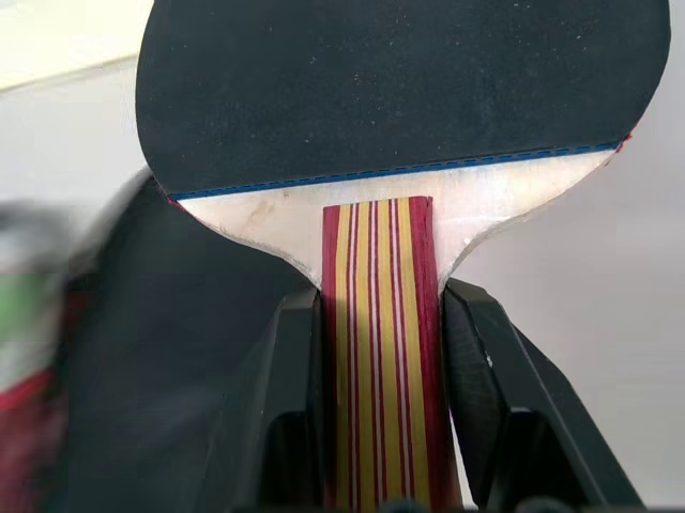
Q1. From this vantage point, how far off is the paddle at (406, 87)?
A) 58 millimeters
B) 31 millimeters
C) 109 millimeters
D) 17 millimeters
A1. C

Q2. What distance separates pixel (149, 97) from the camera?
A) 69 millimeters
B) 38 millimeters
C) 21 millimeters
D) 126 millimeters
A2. D

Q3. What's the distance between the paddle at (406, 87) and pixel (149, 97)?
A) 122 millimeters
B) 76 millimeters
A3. B

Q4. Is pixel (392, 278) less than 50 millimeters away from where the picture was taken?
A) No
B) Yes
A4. A

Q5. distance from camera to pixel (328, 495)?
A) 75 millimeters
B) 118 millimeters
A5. A

